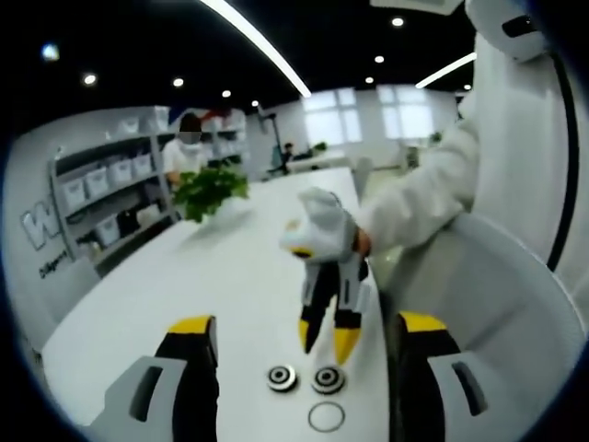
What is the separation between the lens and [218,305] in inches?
14.91

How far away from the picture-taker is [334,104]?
436.3 centimetres

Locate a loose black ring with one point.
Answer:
(327, 417)

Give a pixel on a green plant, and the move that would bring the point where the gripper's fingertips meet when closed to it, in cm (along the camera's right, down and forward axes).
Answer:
(210,189), offset (-37.2, -20.7, 61.0)

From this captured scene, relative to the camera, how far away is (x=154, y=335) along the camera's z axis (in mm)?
289

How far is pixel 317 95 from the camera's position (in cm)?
436.9

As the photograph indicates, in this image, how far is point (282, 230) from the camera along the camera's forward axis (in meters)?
0.693

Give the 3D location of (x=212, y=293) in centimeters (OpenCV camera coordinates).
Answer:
(-21.6, 16.4, 42.2)

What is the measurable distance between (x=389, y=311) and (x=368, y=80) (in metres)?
5.565

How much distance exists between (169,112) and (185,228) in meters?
3.008

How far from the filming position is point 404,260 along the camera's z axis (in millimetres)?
292

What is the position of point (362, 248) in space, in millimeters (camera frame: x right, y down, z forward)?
(79, 29, 243)

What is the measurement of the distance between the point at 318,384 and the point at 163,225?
3075mm

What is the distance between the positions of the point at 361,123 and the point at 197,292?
5.188 meters

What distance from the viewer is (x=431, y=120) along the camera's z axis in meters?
3.849

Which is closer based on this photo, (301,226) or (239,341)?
(301,226)

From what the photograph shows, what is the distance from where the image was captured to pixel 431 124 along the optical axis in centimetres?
390.6

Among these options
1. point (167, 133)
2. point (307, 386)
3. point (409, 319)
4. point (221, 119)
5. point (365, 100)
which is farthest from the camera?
point (365, 100)

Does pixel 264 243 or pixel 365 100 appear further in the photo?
pixel 365 100
